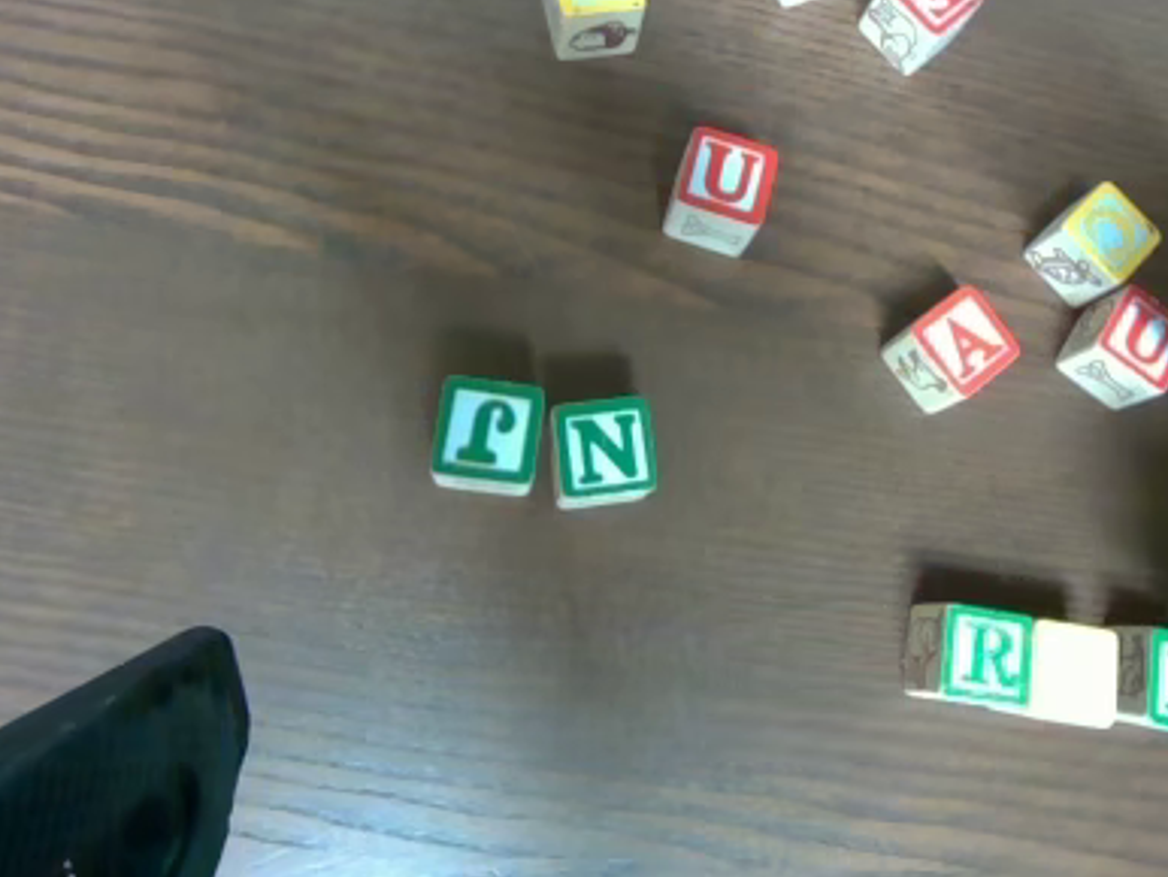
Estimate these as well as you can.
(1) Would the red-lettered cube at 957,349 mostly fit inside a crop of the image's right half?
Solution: Yes
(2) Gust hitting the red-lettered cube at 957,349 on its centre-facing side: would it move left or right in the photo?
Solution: Right
